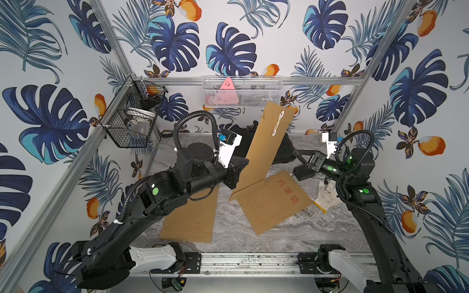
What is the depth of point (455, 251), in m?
0.547
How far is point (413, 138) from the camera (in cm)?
68.7
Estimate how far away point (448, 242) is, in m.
0.564
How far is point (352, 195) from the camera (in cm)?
51.7
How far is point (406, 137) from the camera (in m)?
0.717
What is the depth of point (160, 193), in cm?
36.8
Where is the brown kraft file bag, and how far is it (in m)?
(196, 224), 0.861 m
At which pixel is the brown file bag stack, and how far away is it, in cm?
(265, 204), 93.0 cm
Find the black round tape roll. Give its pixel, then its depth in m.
(165, 133), 1.231 m
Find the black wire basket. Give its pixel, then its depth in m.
(142, 100), 0.993 m
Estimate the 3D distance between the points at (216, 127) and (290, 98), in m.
0.506
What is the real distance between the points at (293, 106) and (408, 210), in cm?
72.0
